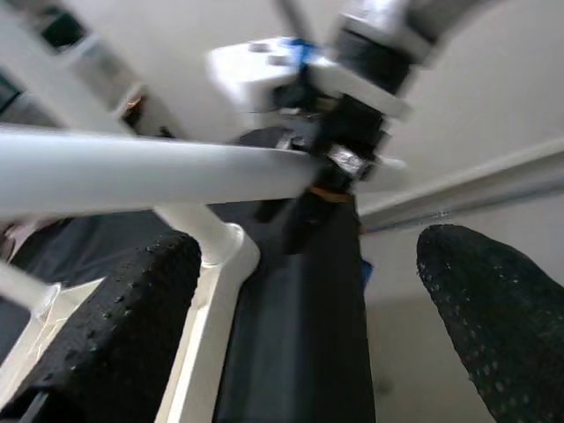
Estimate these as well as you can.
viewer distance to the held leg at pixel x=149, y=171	20.8 cm
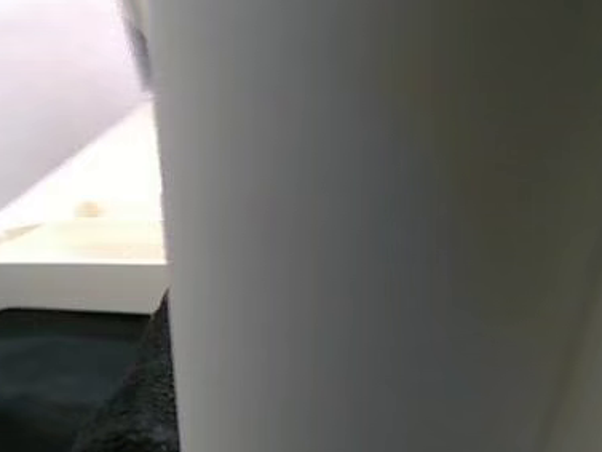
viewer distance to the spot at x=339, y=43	4.5 cm
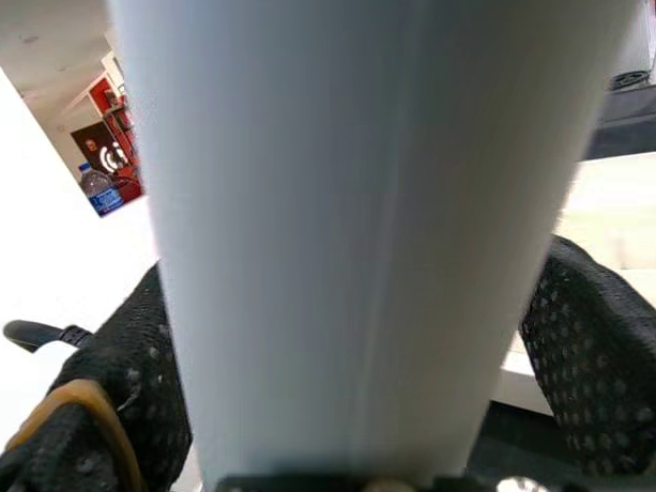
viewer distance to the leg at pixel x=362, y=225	4.7 cm
